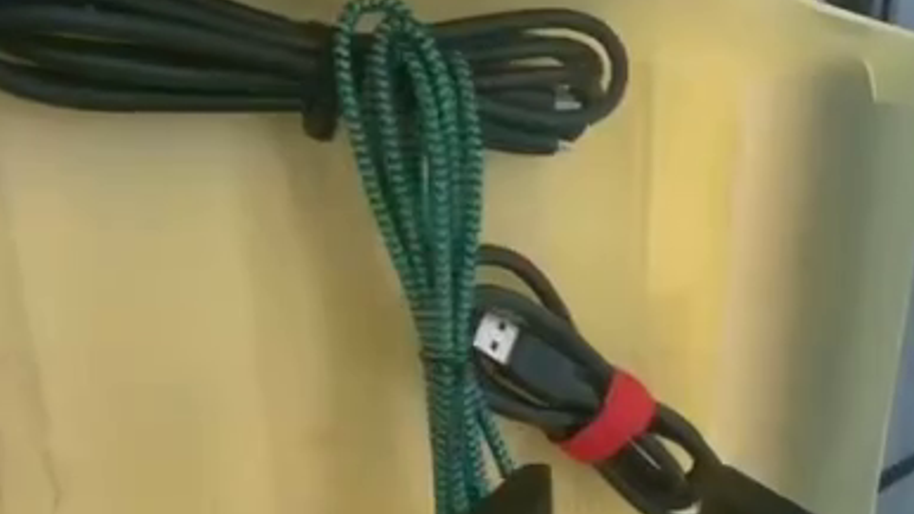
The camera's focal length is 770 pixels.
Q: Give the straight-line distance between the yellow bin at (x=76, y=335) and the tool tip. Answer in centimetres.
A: 11.9 cm
